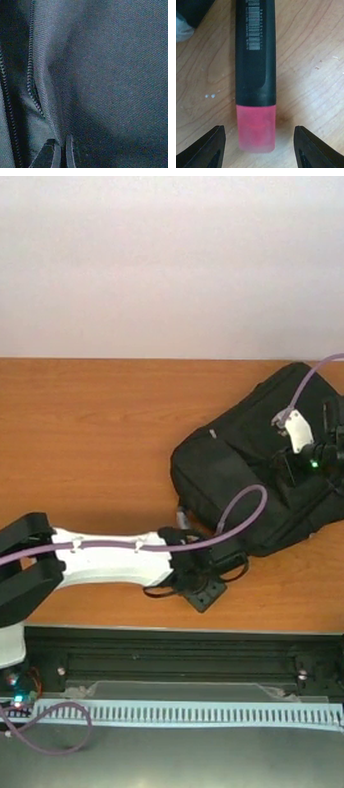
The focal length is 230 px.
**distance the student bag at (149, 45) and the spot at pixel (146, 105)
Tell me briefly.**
Approximately 3.3 centimeters.

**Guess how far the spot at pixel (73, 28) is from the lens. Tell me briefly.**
The camera is 13.4 centimeters from the spot at pixel (73, 28).

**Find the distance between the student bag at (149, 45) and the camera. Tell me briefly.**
I'd estimate 12.9 centimeters.

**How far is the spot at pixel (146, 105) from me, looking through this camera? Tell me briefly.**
Looks like 12.5 centimeters.

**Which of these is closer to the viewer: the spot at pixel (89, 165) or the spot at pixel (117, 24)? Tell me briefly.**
The nearer one is the spot at pixel (89, 165).

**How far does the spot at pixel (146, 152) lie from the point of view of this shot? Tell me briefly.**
Roughly 12.4 centimeters from the viewpoint.

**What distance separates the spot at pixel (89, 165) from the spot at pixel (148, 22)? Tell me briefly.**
The distance is about 9.1 centimeters.

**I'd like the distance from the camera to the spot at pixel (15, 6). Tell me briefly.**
The depth is 15.1 centimeters.

